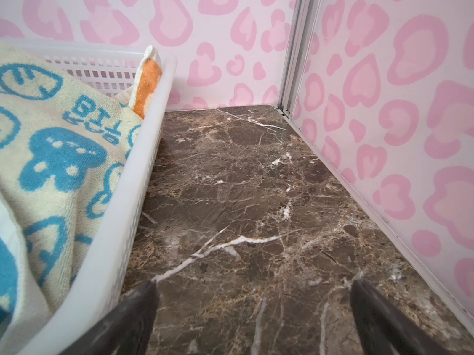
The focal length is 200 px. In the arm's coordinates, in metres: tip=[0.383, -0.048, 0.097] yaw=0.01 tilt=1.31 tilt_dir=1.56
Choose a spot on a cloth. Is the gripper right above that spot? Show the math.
Cloth: pixel (54, 135)
Spot straight below the gripper: (243, 339)
Error right in the image ≈ -0.165 m
Error up in the image ≈ 0.112 m
Image right, in the arm's axes = (cos(yaw), sin(yaw)) = (cos(0.01), sin(0.01)) = (1.000, 0.010)
Image up, in the arm's axes = (-sin(yaw), cos(yaw)) = (-0.010, 1.000)
Move = error right × image right + error up × image up = -0.165 × (1.000, 0.010) + 0.112 × (-0.010, 1.000) = (-0.166, 0.110) m
Goal = tip + move = (0.383, -0.048) + (-0.166, 0.110) = (0.217, 0.062) m
Length of the move = √((-0.166)² + 0.110²) = 0.199 m
Lined up (within 0.02 m)? 0.199 ≥ 0.02, so no
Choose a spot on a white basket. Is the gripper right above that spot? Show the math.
White basket: pixel (105, 65)
Spot straight below the gripper: (243, 339)
Error right in the image ≈ -0.246 m
Error up in the image ≈ 0.334 m
Image right, in the arm's axes = (cos(yaw), sin(yaw)) = (cos(0.01), sin(0.01)) = (1.000, 0.010)
Image up, in the arm's axes = (-sin(yaw), cos(yaw)) = (-0.010, 1.000)
Move = error right × image right + error up × image up = -0.246 × (1.000, 0.010) + 0.334 × (-0.010, 1.000) = (-0.249, 0.332) m
Goal = tip + move = (0.383, -0.048) + (-0.249, 0.332) = (0.134, 0.284) m
Length of the move = √((-0.249)² + 0.332²) = 0.415 m
Lined up (within 0.02 m)? 0.415 ≥ 0.02, so no
